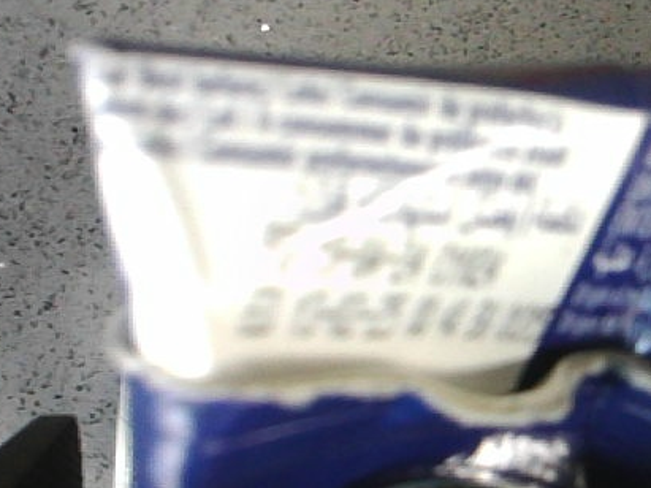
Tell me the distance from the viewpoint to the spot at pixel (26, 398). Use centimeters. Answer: 23.4
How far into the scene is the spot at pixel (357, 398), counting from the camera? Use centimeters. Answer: 9.3
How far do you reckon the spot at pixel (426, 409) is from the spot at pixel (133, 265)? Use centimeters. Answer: 3.9
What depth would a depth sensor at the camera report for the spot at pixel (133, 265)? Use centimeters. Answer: 9.0
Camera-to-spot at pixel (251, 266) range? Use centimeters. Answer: 8.8
